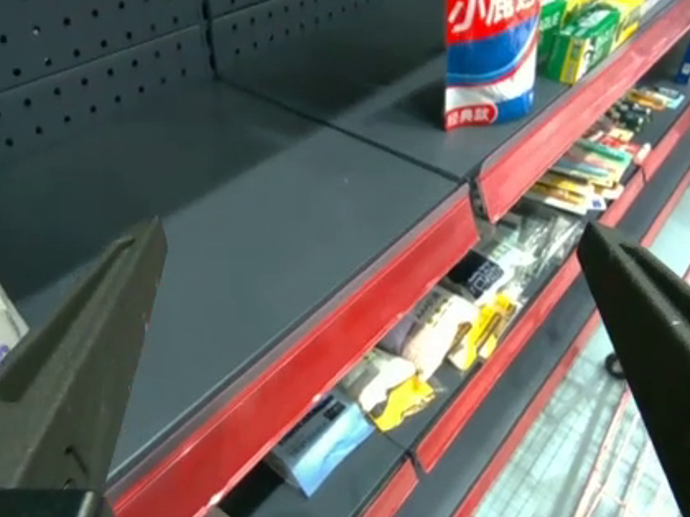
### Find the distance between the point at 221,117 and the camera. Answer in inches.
20 in

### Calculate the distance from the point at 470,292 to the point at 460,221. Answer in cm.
41 cm

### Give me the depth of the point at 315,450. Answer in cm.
67 cm

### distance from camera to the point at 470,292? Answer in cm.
80 cm

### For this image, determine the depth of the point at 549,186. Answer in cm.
108 cm

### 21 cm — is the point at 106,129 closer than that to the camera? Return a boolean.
false

